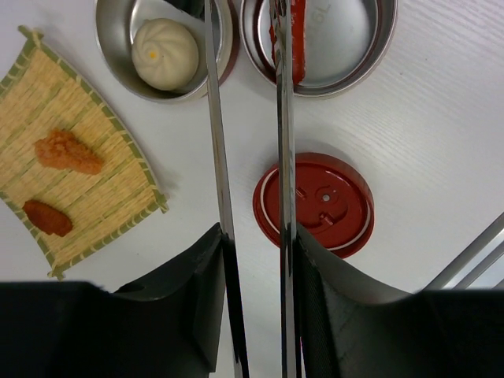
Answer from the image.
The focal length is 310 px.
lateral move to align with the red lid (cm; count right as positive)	+7.4
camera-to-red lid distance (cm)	29.6
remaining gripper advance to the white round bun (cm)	17.2
